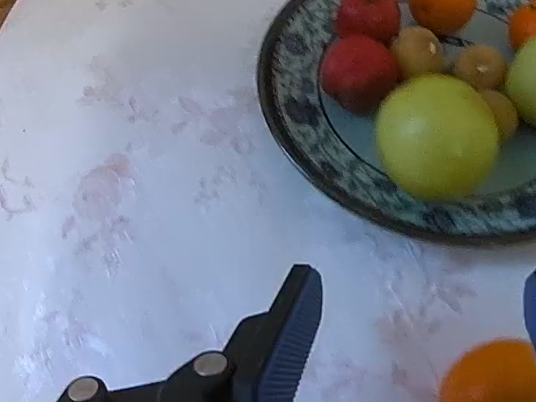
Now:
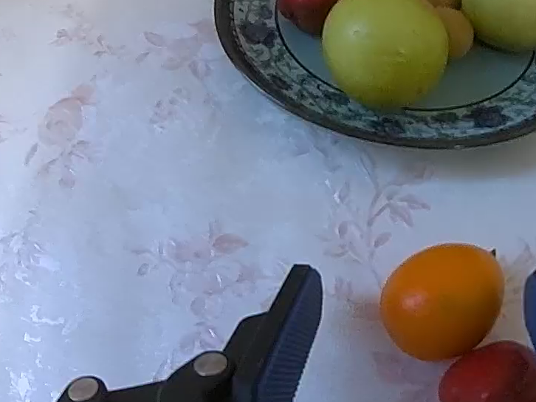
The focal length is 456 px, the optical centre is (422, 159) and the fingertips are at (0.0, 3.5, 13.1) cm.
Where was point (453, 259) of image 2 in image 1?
[507, 355]
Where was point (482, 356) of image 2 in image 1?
out of view
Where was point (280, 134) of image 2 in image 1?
[328, 219]
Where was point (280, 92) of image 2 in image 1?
[332, 182]
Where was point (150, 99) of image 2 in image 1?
[192, 176]
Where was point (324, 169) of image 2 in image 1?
[375, 257]
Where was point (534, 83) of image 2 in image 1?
out of view
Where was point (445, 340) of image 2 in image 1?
out of view
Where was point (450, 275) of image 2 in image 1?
[505, 371]
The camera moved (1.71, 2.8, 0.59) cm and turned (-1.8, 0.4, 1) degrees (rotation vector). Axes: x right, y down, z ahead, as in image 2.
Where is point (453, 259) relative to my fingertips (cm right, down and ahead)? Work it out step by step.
Match in image 1: (507, 355)
Lens distortion: too large to triangulate
Depth ~ 12.3 cm
Right of the camera = (x - centre x) * depth / focal length = (453 - 422) * 12.3 / 456 = 0.8 cm
Down from the camera = (y - centre y) * depth / focal length = (259 - 159) * 12.3 / 456 = 2.7 cm
Offset = (right, down, depth) - fingertips = (0.8, 2.7, 12.3) - (0.0, 3.5, 13.1) = (0.8, -0.8, -0.8) cm
Between the fingers? yes
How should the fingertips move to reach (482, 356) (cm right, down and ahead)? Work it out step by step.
Match in image 1: out of view, so can't triangulate
Depth ~ 11.2 cm
Right of the camera ~ 1.6 cm
Down from the camera ~ 5.2 cm
Offset = (right, down, depth) - fingertips = (1.6, 5.2, 11.2) - (0.0, 3.5, 13.1) = (1.6, 1.7, -1.9) cm
Between the fingers? maybe
